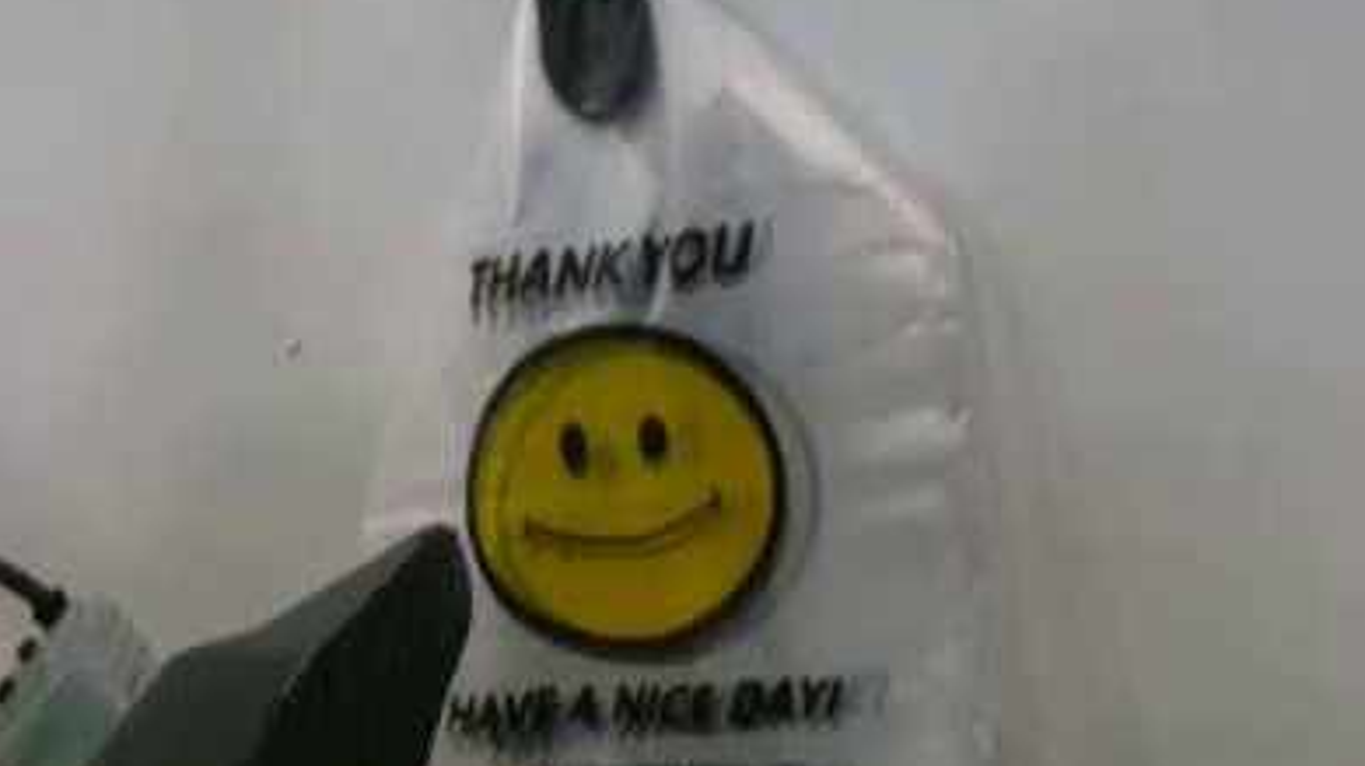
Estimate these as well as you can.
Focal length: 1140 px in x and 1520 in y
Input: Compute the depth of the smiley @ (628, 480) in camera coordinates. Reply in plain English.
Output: It's about 0.53 m away.
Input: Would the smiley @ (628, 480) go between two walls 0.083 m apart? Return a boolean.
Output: false
